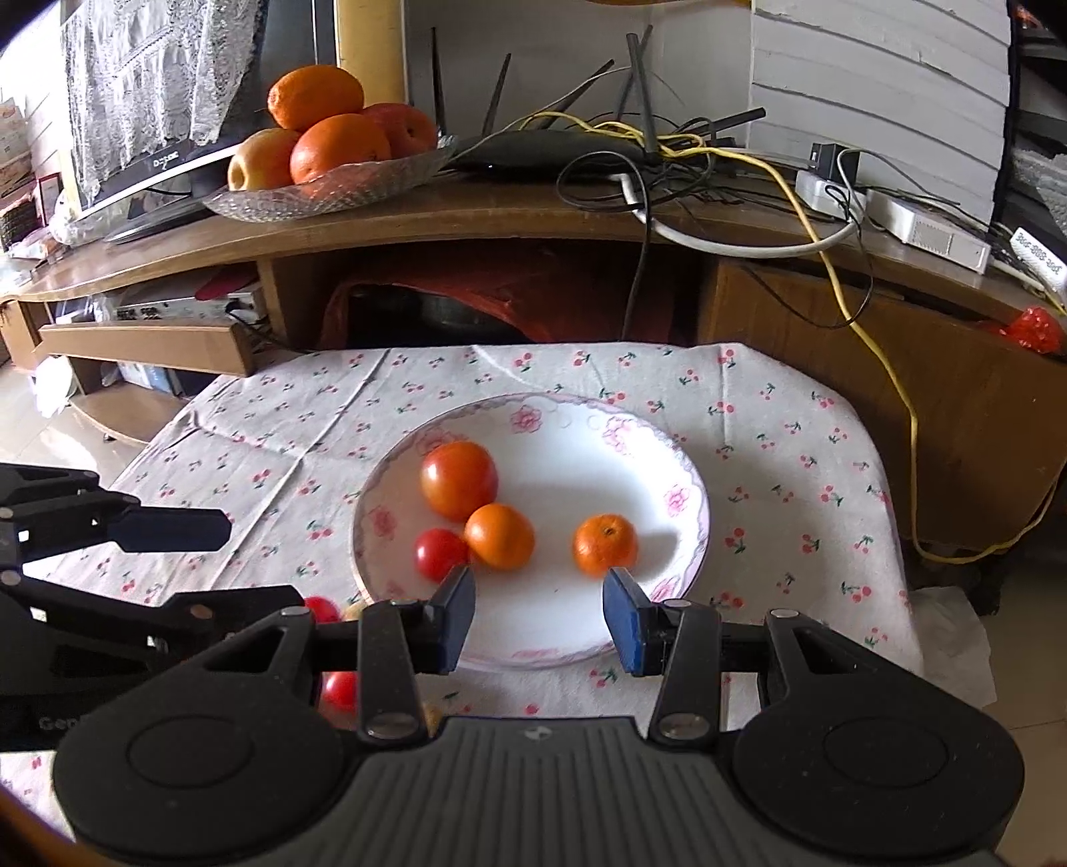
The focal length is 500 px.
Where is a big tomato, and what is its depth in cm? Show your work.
Pixel: (459, 481)
Endpoints: (427, 501), (489, 455)
Apparent size = sqrt((489 - 427)^2 + (501 - 455)^2) = 77 px
Actual size: about 4.1 cm
Depth = focal length * actual size / apparent size = 500 * 4.1 / 77 = 26.6 cm
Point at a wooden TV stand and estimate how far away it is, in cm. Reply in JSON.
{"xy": [534, 214], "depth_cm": 31.8}
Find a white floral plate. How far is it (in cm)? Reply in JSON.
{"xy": [547, 634], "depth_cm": 21.7}
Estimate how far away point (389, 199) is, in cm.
37.0
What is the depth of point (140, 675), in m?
0.082
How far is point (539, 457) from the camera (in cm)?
30.2
